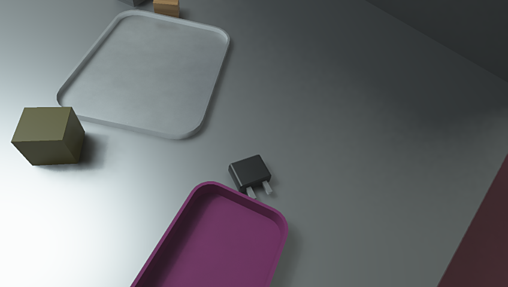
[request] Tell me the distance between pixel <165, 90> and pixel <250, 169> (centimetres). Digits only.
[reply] 18.5
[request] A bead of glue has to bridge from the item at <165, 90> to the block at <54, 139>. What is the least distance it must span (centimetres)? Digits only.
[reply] 1.6
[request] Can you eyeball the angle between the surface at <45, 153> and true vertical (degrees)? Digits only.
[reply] 0
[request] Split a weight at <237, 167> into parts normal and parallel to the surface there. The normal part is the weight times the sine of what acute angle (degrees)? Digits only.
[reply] 89
